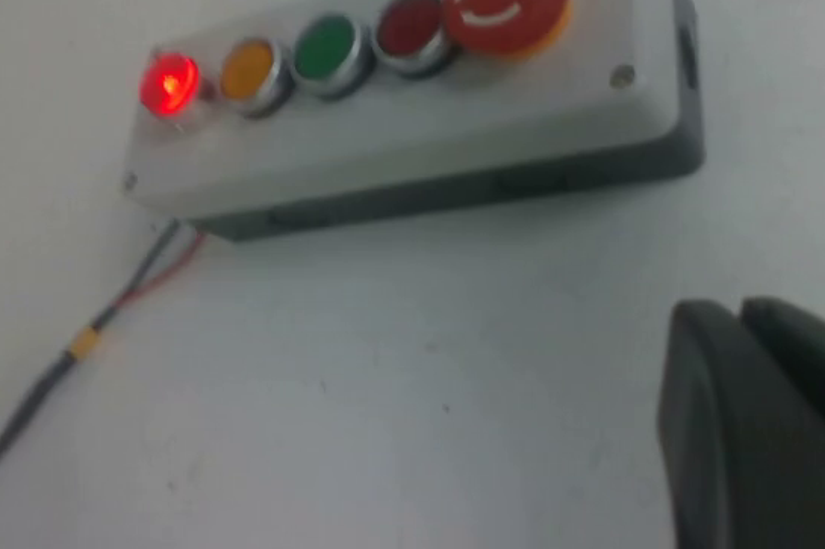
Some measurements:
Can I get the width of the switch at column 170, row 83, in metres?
Somewhere near 0.024 m.
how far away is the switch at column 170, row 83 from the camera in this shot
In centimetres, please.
The depth is 33.3 cm.
